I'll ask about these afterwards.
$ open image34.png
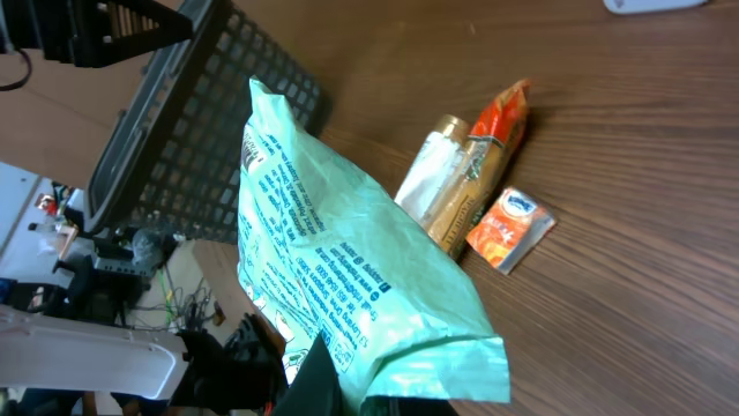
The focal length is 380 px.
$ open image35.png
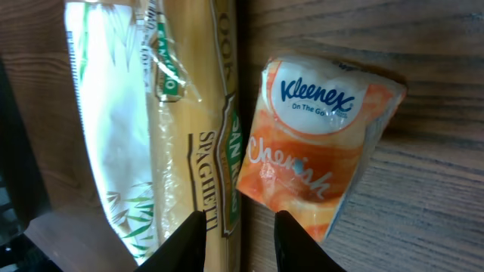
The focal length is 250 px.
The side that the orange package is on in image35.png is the right.
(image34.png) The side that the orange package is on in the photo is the right.
